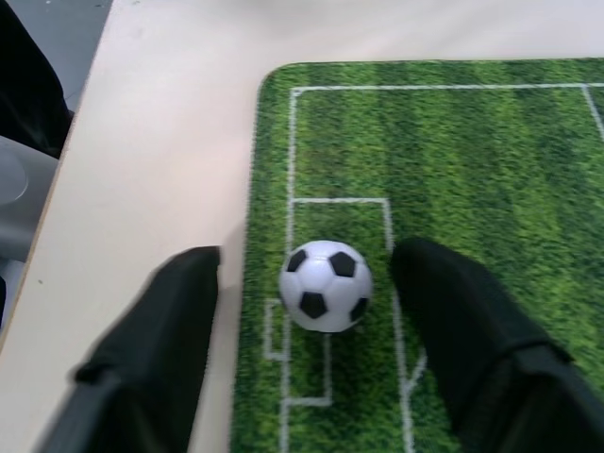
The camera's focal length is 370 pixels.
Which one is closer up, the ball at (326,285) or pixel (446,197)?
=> ball at (326,285)
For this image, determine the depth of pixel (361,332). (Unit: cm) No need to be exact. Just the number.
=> 10
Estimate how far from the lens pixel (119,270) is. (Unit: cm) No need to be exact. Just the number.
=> 11
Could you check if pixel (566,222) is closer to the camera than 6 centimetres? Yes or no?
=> No
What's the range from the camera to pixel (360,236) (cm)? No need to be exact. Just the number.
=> 11
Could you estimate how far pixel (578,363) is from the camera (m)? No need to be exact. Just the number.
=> 0.09
